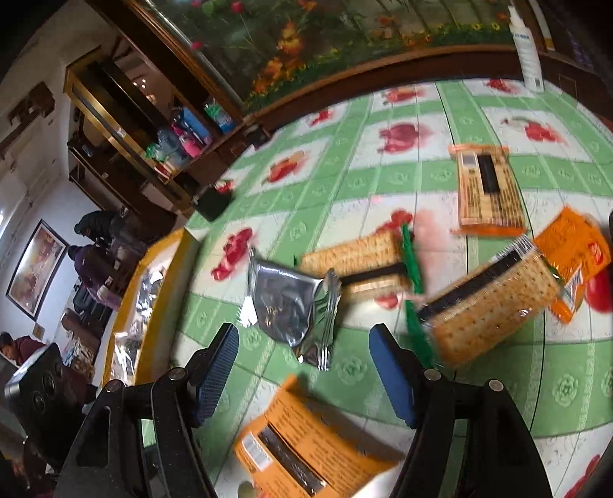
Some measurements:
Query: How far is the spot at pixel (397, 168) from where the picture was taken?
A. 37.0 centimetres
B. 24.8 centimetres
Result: B
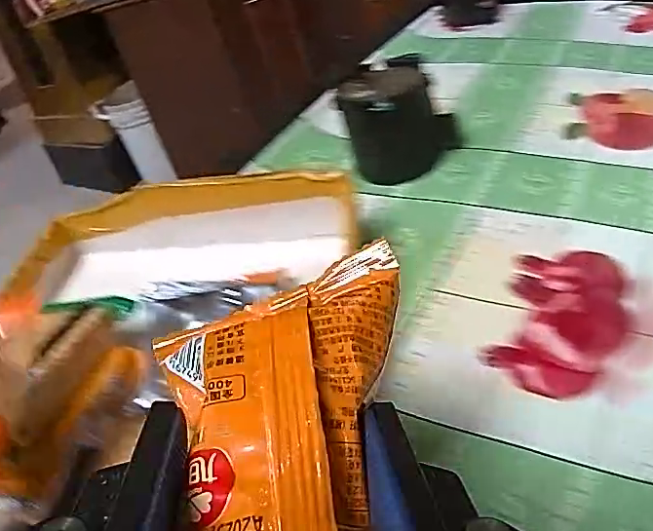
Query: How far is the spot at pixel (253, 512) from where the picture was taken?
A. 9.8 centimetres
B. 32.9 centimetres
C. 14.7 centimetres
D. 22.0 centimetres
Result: A
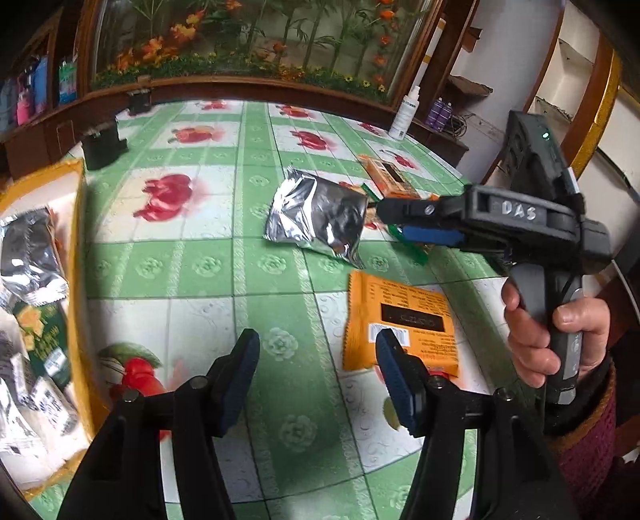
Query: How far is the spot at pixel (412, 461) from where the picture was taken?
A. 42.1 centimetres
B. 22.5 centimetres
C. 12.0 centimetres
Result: C
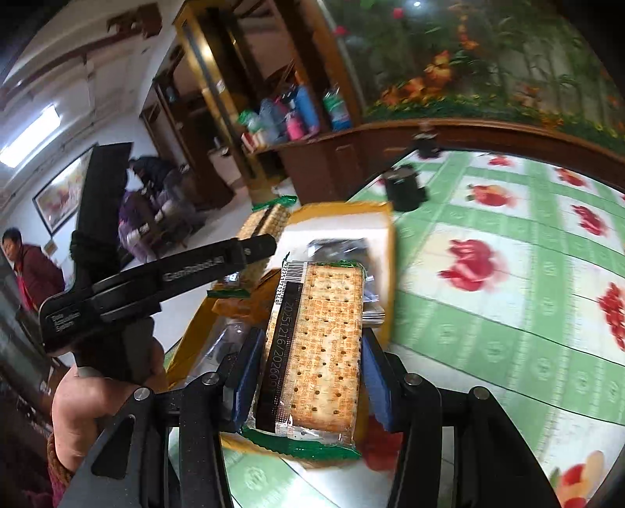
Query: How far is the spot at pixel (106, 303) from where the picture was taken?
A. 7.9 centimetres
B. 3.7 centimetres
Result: A
